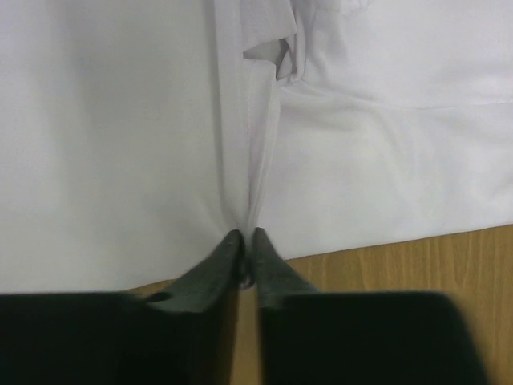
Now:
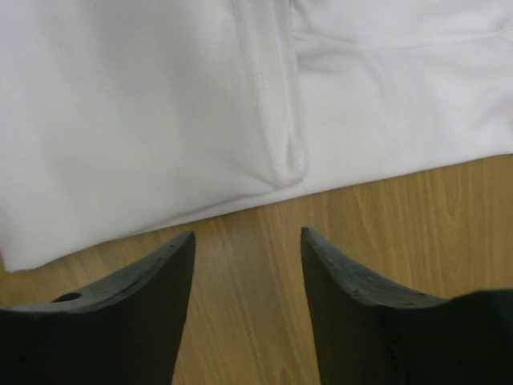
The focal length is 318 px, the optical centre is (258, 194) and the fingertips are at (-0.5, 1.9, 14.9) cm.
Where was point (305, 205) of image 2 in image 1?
[304, 263]
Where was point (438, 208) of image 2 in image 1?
[444, 275]
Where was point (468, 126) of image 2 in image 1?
[485, 192]
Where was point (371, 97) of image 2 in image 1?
[383, 156]
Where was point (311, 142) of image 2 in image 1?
[316, 198]
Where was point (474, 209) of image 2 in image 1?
[482, 278]
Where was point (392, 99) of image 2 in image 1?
[405, 160]
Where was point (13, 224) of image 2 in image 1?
out of view
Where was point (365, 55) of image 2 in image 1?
[381, 113]
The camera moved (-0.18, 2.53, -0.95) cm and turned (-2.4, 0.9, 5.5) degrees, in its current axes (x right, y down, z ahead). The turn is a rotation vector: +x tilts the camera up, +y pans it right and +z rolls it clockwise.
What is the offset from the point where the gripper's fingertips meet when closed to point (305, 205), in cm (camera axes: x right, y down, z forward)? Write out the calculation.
Match in image 1: (304, 263)
Lens distortion: small
Corrected for the turn = (304, 263) rotated by (2.4, -0.9, -5.5) degrees = (304, 245)
Disparity in y = 245 - 205 = 40 px
Pixels from centre = 245 - 194 = 51 px
Depth = (focal length * move down - pixels from centre * move ahead) / disparity = (318 * 2.53 - 51 * (-0.95)) / 40 = (804.54 - (-48.45)) / 40 = 852.99 / 40 = 21.3 cm
Right of the camera = (x - centre x) * depth / focal length = (305 - 258) * 21.3 / 318 = 3.1 cm
Down from the camera = (y - centre y) * depth / focal length = (205 - 194) * 21.3 / 318 = 0.7 cm
Offset = (right, down, depth) - fingertips = (3.1, 0.7, 21.3) - (-0.5, 1.9, 14.9) = (3.6, -1.2, 6.4) cm
Would closing now pinch that exact spot? no
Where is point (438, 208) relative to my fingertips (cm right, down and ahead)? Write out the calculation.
Match in image 1: (444, 275)
Lens distortion: small
Corrected for the turn = (444, 275) rotated by (2.4, -0.9, -5.5) degrees = (442, 243)
Disparity in y = 243 - 208 = 35 px
Pixels from centre = 243 - 194 = 49 px
Depth = (focal length * move down - pixels from centre * move ahead) / disparity = (318 * 2.53 - 49 * (-0.95)) / 35 = (804.54 - (-46.55)) / 35 = 851.09 / 35 = 24.3 cm
Right of the camera = (x - centre x) * depth / focal length = (438 - 258) * 24.3 / 318 = 13.8 cm
Down from the camera = (y - centre y) * depth / focal length = (208 - 194) * 24.3 / 318 = 1.1 cm
Offset = (right, down, depth) - fingertips = (13.8, 1.1, 24.3) - (-0.5, 1.9, 14.9) = (14.3, -0.8, 9.4) cm
Would closing now pinch that exact spot? no
